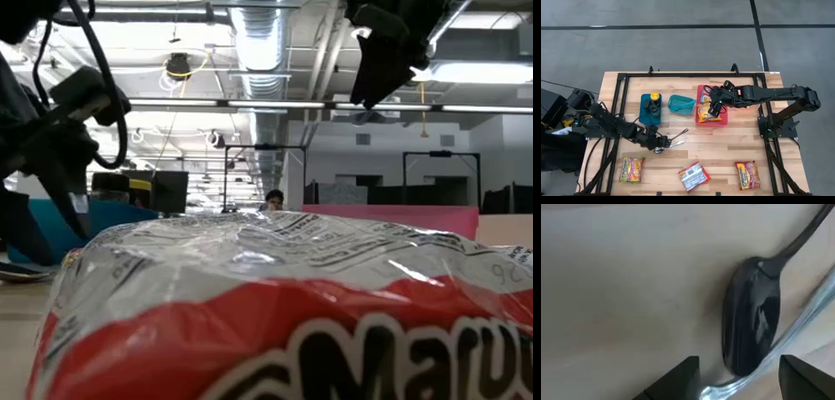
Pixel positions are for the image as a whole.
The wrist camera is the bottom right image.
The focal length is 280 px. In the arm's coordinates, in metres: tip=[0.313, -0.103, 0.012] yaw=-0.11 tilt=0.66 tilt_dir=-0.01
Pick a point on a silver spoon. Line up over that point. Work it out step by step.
Silver spoon: pixel (812, 302)
Spot straight below the gripper: (713, 352)
Offset right in the picture ≈ 0.063 m
Offset up in the picture ≈ 0.014 m
Picture right, in the arm's axes = (cos(yaw), sin(yaw)) = (cos(-0.11), sin(-0.11)) = (0.994, -0.110)
Picture up, in the arm's axes = (-sin(yaw), cos(yaw)) = (0.110, 0.994)
Move = offset right · picture right + offset up · picture up = 0.063 · (0.994, -0.110) + 0.014 · (0.110, 0.994) = (0.064, 0.007) m
Goal = tip + move = (0.313, -0.103) + (0.064, 0.007) = (0.377, -0.096) m
Distance to move = √(0.064² + 0.007²) = 0.064 m
Lined up before the move (within 0.02 m)? 0.064 ≥ 0.02, so no
